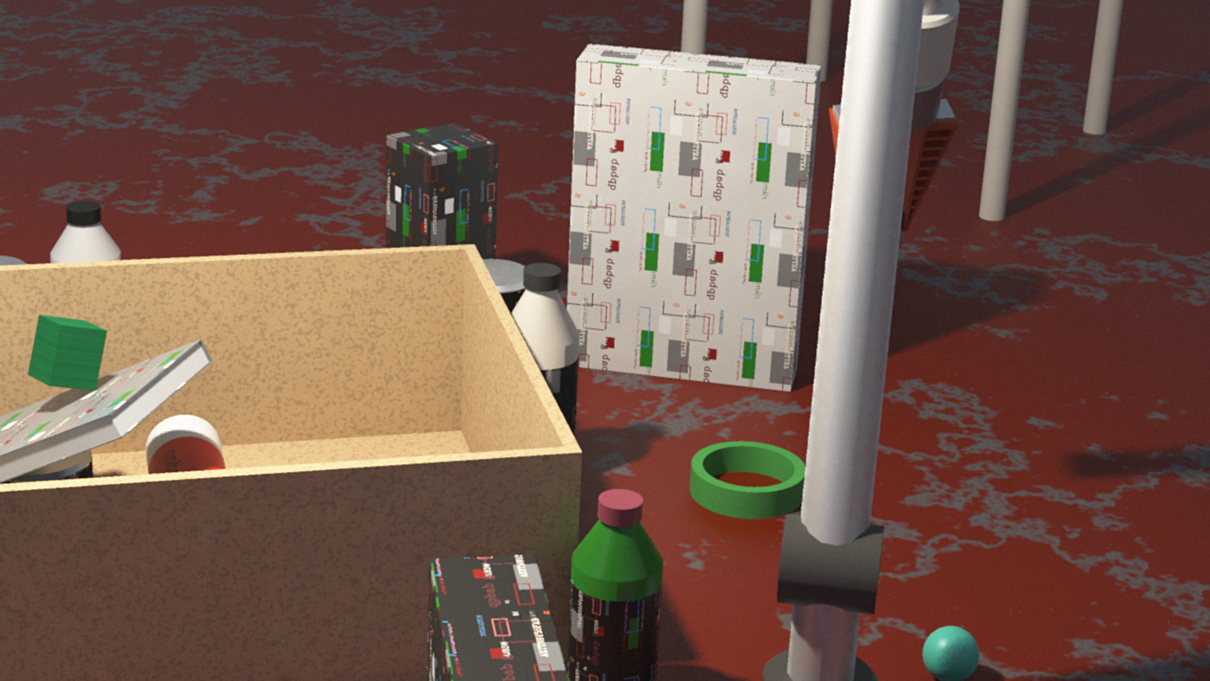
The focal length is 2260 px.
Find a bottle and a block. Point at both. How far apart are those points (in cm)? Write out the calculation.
Bottle: pixel (615, 595), depth ≈ 151.3 cm
Block: pixel (66, 353), depth ≈ 169.0 cm
Offset across the image ≈ 44.0 cm
Depth offset = 169.0 − 151.3 = 17.7 cm
Straight-line distance = √(offset across the image² + depth offset²) = √(44.0² + 17.7²) = 47.4 cm
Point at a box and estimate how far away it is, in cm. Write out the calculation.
Location: (690, 213)
Edge pixels: (673, 377), (700, 54)
Span in the image = √((700 − 673)² + (377 − 54)²) = 324 px
Actual span ≈ 29.9 cm
Depth = focal length × actual span / span in the image = 2260 × 29.9 / 324 = 208.6 cm
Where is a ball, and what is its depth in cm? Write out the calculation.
Location: (951, 653)
Edge pixels: (923, 653), (978, 653)
Span in the image = 978 − 923 = 55 px
Actual span ≈ 3.9 cm
Depth = focal length × actual span / span in the image = 2260 × 3.9 / 55 = 160.3 cm
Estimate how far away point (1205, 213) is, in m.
2.563
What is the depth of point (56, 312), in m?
1.821
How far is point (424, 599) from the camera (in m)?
1.555
